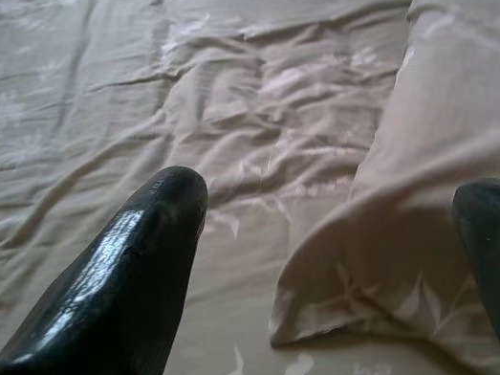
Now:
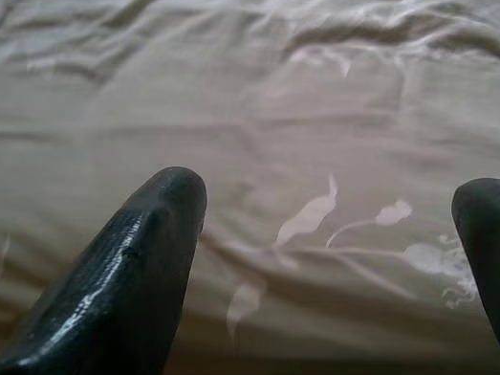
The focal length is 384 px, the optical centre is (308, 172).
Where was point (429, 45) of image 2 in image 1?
[305, 184]
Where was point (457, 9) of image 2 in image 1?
[324, 140]
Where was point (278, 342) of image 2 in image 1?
out of view
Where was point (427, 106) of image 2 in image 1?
hidden
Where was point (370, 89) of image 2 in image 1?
[260, 244]
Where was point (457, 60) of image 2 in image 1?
[332, 191]
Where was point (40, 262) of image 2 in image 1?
out of view
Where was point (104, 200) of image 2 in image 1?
out of view
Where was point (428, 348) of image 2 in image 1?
out of view
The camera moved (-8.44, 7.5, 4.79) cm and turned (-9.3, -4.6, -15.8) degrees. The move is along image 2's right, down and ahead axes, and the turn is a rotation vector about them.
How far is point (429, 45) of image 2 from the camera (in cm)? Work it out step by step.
Match in image 1: (305, 184)
Lens distortion: small
Corrected for the turn = (305, 184) rotated by (9.3, 4.6, 15.8) degrees = (341, 125)
Parallax in x = 341 - 429 = -88 px
Pixels from centre = 341 - 308 = 33 px
Depth = (focal length * move right - pixels from centre * move ahead) / parallax = (384 * (-8.44) - 33 * 4.79) / (-88) = (-3240.96 - 158.07) / (-88) = -3399.03 / (-88) = 38.6 cm
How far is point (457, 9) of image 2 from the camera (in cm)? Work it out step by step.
Match in image 1: (324, 140)
Lens distortion: small
Corrected for the turn = (324, 140) rotated by (9.3, 4.6, 15.8) degrees = (373, 86)
Parallax in x = 373 - 457 = -84 px
Pixels from centre = 373 - 308 = 65 px
Depth = (focal length * move right - pixels from centre * move ahead) / parallax = (384 * (-8.44) - 65 * 4.79) / (-84) = (-3240.96 - 311.35) / (-84) = -3552.31 / (-84) = 42.3 cm
